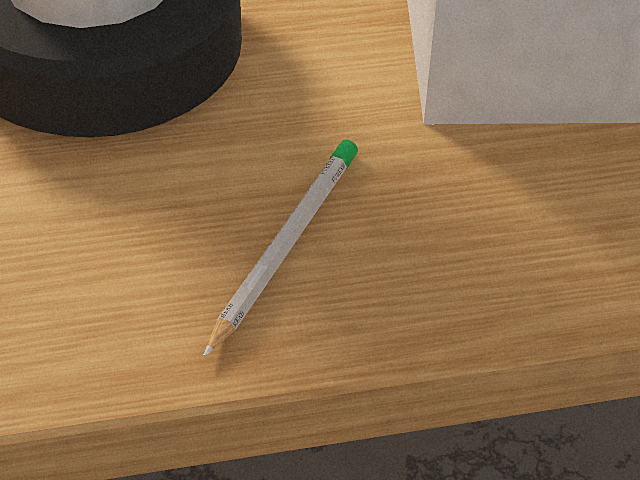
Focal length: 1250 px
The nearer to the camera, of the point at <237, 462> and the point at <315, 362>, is the point at <315, 362>.
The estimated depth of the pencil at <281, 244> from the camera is 0.407 meters.
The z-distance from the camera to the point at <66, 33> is 0.436 meters.
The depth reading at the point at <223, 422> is 0.376 meters.
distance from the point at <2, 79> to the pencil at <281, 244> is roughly 0.117 meters
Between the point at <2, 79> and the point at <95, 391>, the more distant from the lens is the point at <2, 79>.
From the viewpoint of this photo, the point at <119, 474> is 0.385 meters away.
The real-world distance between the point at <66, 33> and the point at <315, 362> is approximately 0.150 meters.
